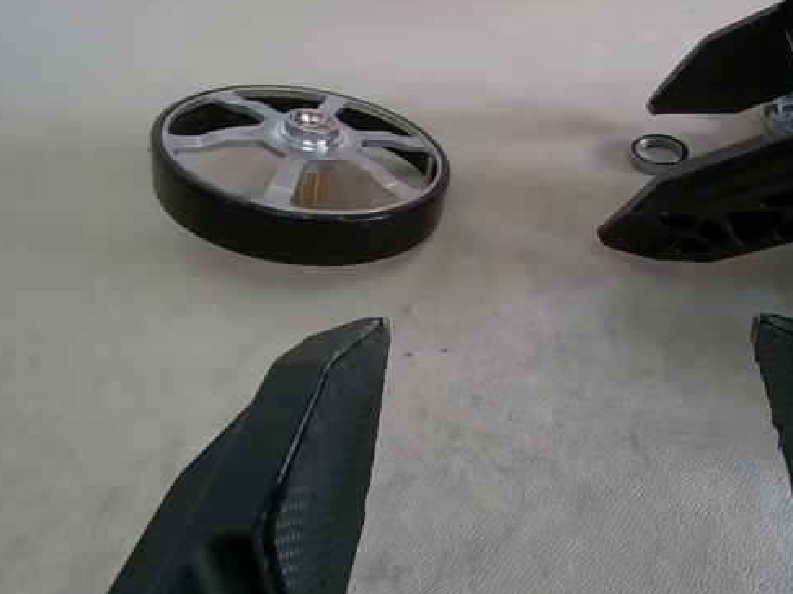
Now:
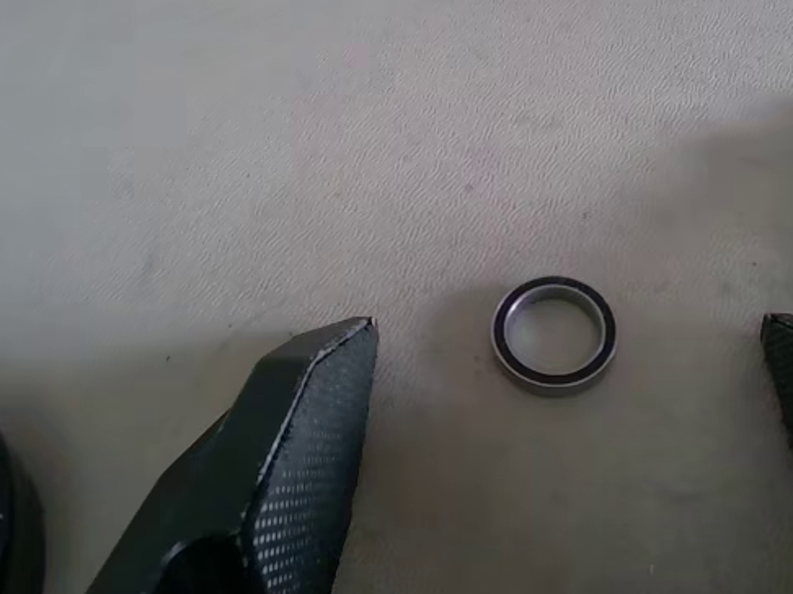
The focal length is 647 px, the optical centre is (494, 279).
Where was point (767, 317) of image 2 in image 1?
on the gripper
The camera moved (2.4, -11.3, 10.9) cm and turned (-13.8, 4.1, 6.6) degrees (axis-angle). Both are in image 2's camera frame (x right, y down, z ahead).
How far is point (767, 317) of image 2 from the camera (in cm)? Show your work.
Match in image 1: it moves with the camera, so can't triangulate
Depth ≈ 10.2 cm
